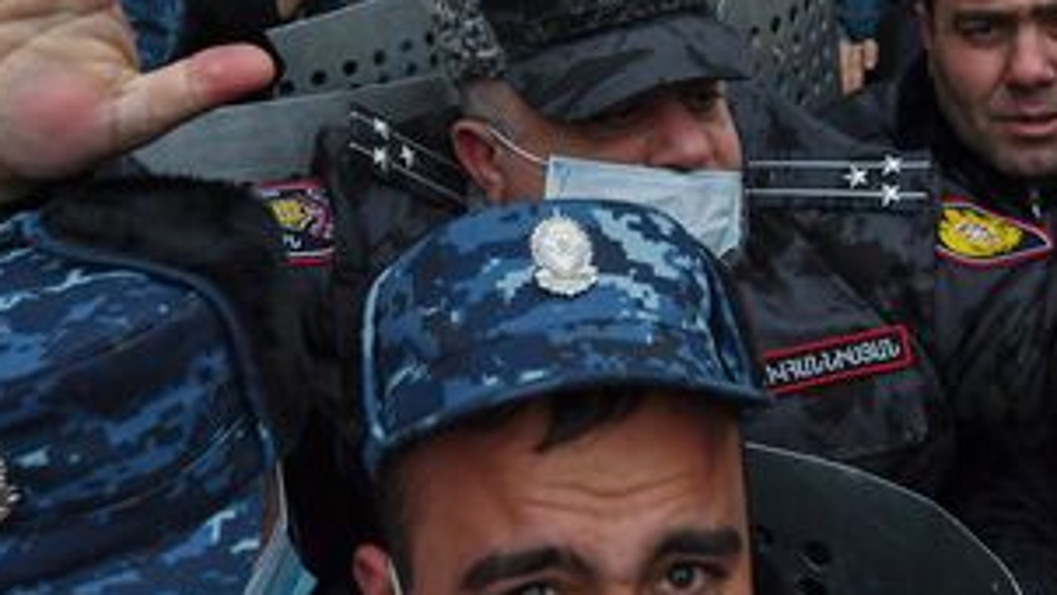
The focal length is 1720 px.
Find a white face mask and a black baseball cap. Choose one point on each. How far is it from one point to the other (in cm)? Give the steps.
White face mask: at (652, 190), depth ≈ 108.8 cm
Black baseball cap: at (582, 1), depth ≈ 109.8 cm
Offset in the image plane ≈ 12.9 cm
Depth offset = 109.8 - 108.8 = 1.0 cm
Total distance = sqrt(offset in the image plane^2 + depth offset^2) = sqrt(12.9^2 + 1.0^2) = 12.9 cm
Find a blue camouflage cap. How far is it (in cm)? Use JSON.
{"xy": [40, 481], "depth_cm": 74.0}
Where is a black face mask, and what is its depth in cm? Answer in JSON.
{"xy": [229, 15], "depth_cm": 158.6}
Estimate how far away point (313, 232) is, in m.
1.17
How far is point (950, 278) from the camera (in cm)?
110.2
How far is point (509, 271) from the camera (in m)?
0.72
